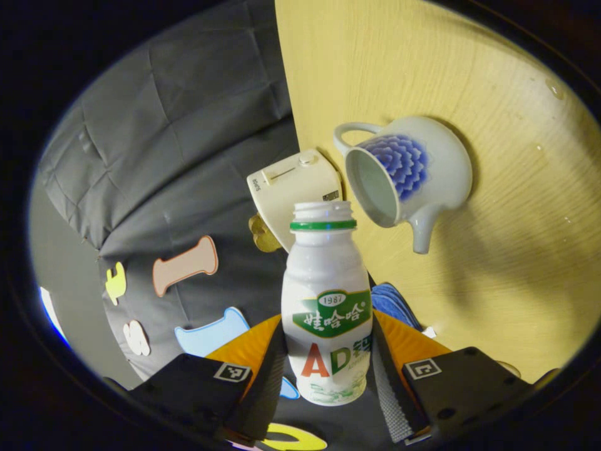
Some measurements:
Seen from the camera, point <340, 293> lies at a depth of 10 centimeters.
Seen from the camera, point <372, 342> lies at a depth of 10 centimeters.
Seen from the camera, point <259, 120> lies at a depth of 53 centimeters.
Seen from the camera, point <244, 356> lies at a depth of 8 centimeters.
Seen from the camera, point <419, 183> lies at a depth of 11 centimeters.
